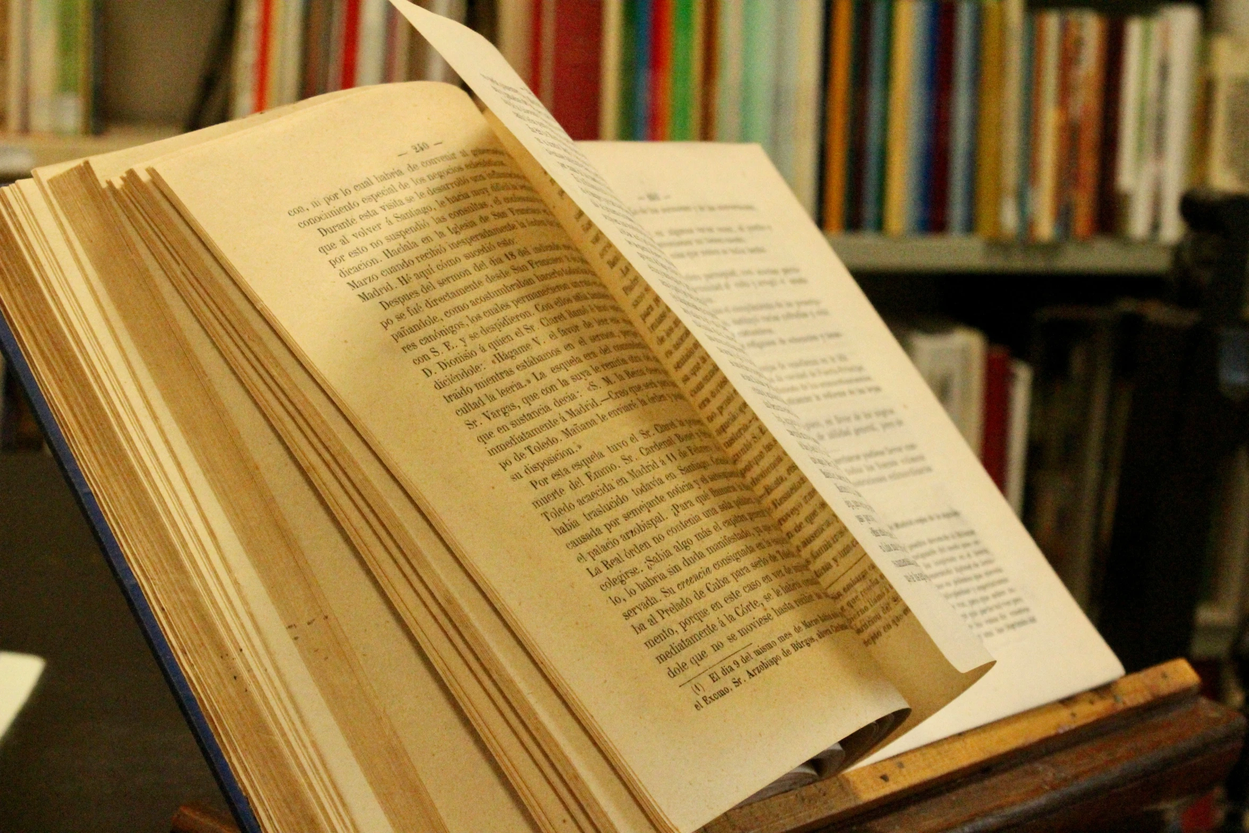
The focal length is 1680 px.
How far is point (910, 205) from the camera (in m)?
1.607
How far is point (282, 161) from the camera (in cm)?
89.5
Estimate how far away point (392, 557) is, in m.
0.863
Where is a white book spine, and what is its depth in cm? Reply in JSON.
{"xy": [1148, 133], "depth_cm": 163.2}
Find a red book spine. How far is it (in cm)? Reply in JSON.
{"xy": [996, 413], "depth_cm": 165.6}
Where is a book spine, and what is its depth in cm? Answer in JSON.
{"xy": [1044, 121], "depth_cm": 161.1}
